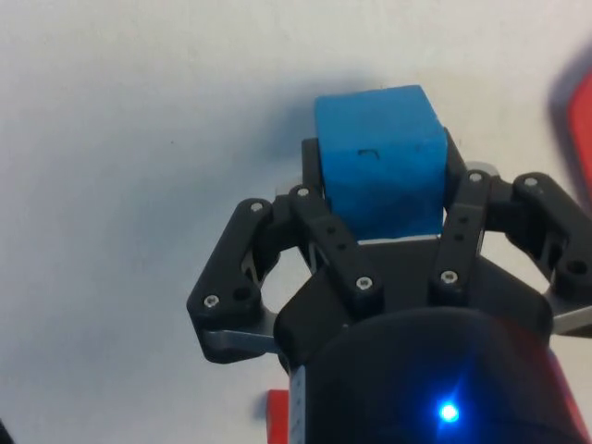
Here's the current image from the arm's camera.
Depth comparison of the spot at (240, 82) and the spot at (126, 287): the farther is the spot at (126, 287).
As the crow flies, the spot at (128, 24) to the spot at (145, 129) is 5.4cm.
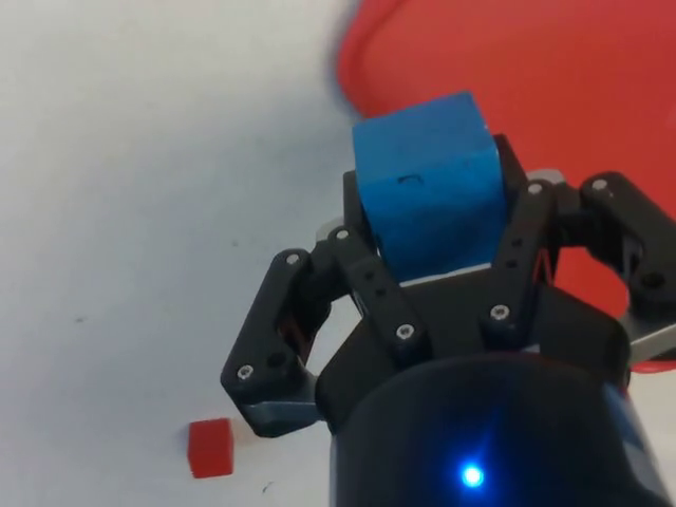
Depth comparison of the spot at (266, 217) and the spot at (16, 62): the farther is the spot at (266, 217).
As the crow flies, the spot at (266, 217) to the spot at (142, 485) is 27.3cm.
